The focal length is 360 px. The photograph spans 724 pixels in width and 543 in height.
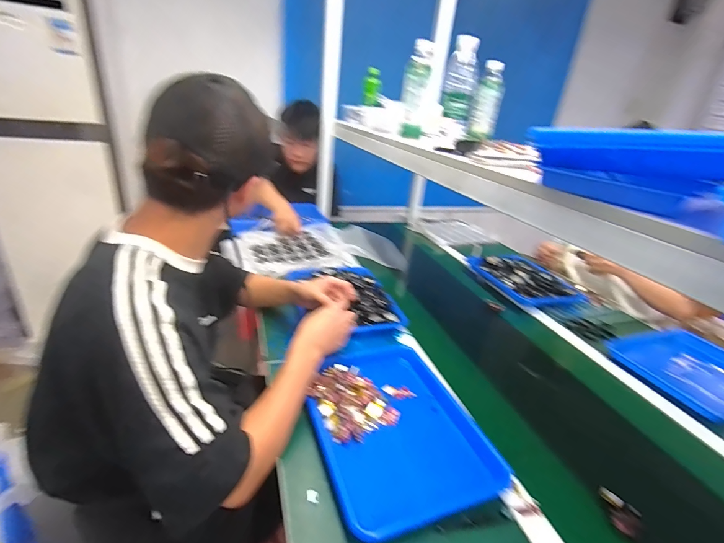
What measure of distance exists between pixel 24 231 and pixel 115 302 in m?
1.618

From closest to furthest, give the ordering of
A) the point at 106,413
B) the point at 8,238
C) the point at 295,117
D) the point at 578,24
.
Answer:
the point at 106,413 → the point at 295,117 → the point at 8,238 → the point at 578,24

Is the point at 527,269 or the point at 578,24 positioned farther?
the point at 578,24

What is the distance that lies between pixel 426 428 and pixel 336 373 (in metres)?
0.182

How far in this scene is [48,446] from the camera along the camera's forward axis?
1.605 ft

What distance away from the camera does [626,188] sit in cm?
38.3

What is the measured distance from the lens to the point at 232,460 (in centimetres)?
47.8

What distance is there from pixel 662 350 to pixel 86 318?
118.1 cm

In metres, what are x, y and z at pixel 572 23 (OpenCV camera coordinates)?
(1.103, -1.298, 1.880)

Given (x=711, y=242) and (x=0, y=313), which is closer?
(x=711, y=242)

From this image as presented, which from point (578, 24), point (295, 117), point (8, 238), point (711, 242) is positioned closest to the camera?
point (711, 242)

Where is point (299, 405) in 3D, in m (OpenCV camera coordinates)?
(-0.101, 0.215, 0.574)

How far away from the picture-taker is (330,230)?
4.444 feet

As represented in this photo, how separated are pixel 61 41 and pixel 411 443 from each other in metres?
1.663

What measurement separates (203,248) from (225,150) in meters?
0.183

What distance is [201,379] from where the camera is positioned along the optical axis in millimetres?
478

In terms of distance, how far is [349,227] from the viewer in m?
1.409

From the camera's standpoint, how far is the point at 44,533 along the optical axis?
104.3cm

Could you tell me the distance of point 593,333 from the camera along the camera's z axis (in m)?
0.907

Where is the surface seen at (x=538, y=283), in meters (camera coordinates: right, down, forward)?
(0.525, 0.036, 1.064)

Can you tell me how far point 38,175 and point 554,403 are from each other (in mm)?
2041

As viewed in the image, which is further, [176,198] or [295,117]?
[295,117]

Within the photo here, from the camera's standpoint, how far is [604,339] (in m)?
0.882
